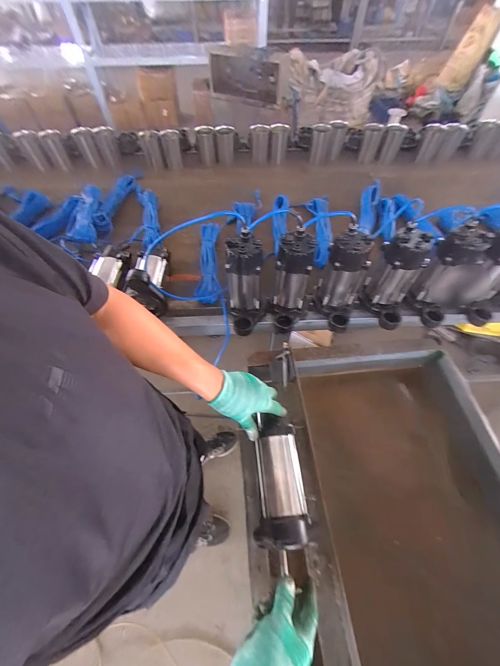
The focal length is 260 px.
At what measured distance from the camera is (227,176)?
1.143 m

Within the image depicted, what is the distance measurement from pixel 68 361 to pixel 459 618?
2.870 ft

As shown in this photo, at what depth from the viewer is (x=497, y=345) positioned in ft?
4.810

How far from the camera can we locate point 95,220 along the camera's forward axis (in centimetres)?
93.4

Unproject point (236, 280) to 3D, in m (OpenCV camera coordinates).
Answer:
(-0.034, -0.133, 0.664)

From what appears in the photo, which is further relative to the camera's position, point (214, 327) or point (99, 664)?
point (99, 664)

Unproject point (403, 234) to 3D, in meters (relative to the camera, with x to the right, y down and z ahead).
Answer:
(0.370, -0.237, 0.631)

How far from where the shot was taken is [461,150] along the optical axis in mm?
1285

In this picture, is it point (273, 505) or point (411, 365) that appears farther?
point (411, 365)

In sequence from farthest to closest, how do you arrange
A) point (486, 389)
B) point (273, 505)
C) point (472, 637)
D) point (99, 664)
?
1. point (486, 389)
2. point (99, 664)
3. point (472, 637)
4. point (273, 505)

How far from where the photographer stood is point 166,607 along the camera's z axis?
0.991 meters

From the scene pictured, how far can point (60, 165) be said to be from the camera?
116.1cm

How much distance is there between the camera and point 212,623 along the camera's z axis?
3.187ft

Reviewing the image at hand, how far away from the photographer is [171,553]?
414 mm

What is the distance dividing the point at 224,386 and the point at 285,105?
7.490ft

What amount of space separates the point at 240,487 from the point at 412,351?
0.983 metres

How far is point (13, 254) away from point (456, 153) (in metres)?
1.794

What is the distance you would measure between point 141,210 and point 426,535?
1.357 metres

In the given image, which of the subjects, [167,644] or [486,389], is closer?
[167,644]

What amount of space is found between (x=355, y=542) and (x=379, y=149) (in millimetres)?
1603

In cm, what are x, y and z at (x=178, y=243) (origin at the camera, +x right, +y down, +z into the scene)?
(-26.7, -33.5, 98.0)

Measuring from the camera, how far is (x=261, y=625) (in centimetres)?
35.6

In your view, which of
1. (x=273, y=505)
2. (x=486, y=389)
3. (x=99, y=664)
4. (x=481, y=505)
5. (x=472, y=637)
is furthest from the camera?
(x=486, y=389)
